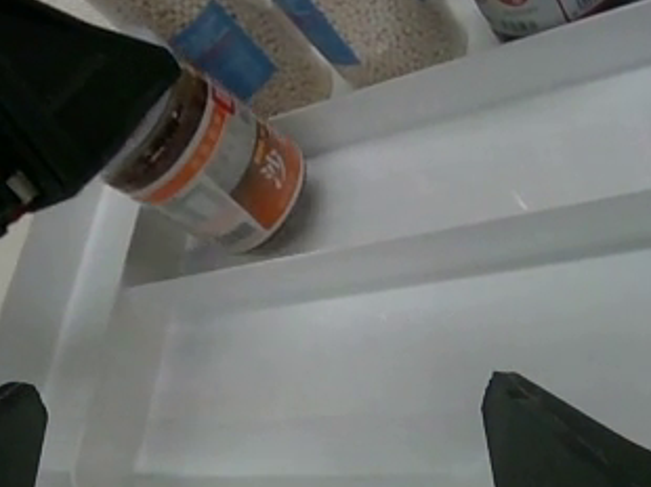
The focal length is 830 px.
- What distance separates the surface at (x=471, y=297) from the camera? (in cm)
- Approximately 32.6 centimeters.
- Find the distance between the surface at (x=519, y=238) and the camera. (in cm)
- Approximately 30.8 centimeters.
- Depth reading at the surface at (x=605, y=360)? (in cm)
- Approximately 28.4 centimeters.
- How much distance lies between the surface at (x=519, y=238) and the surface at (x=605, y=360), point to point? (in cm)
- Approximately 5.4 centimeters.
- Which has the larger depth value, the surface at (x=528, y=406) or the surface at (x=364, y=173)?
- The surface at (x=364, y=173).
